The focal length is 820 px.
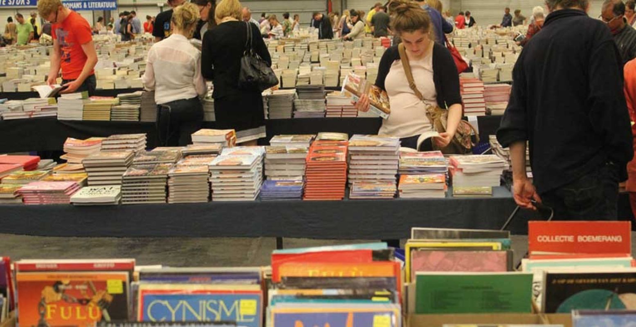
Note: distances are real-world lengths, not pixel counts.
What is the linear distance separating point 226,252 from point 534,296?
351 centimetres

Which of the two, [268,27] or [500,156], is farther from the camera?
[268,27]

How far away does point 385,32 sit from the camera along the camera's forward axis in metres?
15.2

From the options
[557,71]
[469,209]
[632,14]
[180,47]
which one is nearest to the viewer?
[557,71]

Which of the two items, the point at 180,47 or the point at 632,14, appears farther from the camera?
the point at 632,14

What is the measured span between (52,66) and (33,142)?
665mm

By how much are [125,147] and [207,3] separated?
221 cm

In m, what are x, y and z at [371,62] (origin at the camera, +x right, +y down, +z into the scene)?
(0.60, -1.11, 9.04)

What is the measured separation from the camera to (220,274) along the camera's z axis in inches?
77.4

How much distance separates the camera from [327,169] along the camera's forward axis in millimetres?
3723

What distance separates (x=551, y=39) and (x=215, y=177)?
1.65m

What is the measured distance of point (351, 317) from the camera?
176 cm

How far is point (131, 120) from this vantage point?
20.9 feet

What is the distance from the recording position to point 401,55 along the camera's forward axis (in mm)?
4164

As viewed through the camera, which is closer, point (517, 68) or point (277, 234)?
point (517, 68)

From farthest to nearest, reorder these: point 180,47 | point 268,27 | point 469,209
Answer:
point 268,27, point 180,47, point 469,209

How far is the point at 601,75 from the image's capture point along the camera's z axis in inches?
106

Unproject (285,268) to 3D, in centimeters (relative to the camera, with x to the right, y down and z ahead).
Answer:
(-8, 25, 199)

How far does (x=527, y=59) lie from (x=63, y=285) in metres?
1.77

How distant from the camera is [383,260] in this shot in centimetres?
210

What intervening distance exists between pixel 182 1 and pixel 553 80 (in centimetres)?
441

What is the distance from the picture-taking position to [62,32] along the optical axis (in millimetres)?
6418

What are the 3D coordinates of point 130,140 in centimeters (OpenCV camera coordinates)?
(-96, -12, 421)
